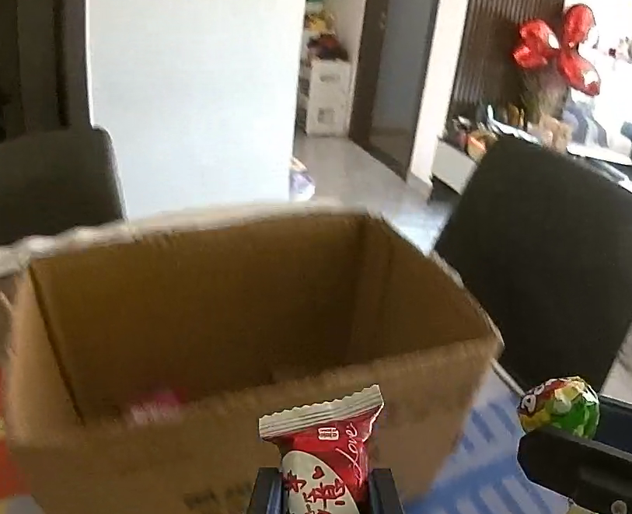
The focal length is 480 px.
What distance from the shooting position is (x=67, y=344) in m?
0.285

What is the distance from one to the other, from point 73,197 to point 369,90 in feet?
10.458

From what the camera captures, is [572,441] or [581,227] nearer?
[572,441]

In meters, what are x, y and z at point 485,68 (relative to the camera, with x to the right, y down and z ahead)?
(0.904, -1.077, 2.388)

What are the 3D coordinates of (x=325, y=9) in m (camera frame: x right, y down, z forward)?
(0.069, -2.147, 3.723)

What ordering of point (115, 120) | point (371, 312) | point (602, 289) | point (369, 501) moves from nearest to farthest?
point (369, 501) → point (371, 312) → point (602, 289) → point (115, 120)

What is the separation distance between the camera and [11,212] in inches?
25.11

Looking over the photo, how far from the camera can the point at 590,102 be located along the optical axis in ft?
9.201

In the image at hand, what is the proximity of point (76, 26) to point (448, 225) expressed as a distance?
105.6 cm

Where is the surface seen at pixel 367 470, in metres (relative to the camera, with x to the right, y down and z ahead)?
(0.013, 0.054, 0.112)

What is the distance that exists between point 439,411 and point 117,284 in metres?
0.205

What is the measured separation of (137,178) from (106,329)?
1.160 m

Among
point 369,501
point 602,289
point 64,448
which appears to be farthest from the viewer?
point 602,289

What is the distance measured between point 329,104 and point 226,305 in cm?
348.1

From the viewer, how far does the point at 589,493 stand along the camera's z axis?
0.336ft

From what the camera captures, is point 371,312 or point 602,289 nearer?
point 371,312

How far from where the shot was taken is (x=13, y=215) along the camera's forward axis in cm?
64.0

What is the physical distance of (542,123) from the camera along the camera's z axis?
8.091ft

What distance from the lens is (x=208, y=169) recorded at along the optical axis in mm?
1428

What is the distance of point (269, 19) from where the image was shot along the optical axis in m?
1.251

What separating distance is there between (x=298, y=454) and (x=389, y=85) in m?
3.673

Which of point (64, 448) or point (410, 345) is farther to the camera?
point (410, 345)

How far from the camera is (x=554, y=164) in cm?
72.5
